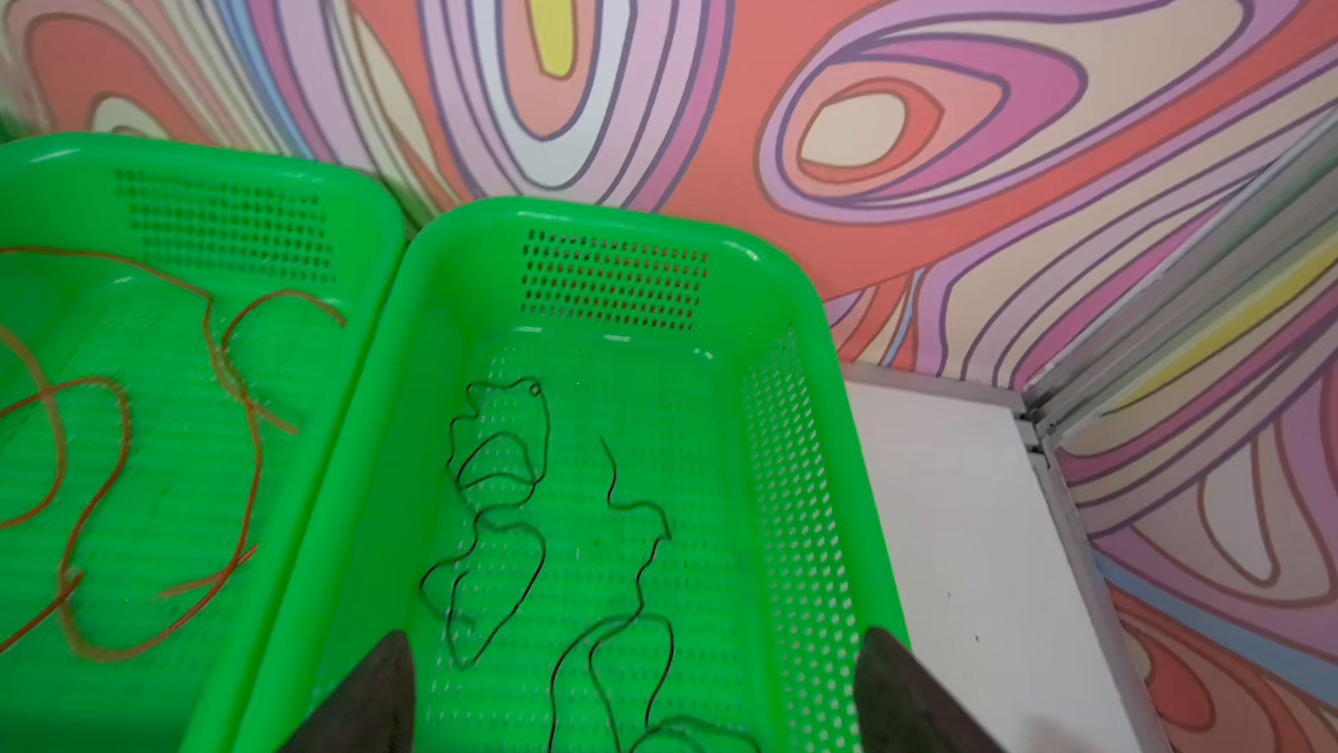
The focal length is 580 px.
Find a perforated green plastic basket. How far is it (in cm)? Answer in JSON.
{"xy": [650, 325], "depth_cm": 44.8}
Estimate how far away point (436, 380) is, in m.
0.361
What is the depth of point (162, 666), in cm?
29.0
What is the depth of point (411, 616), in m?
0.313
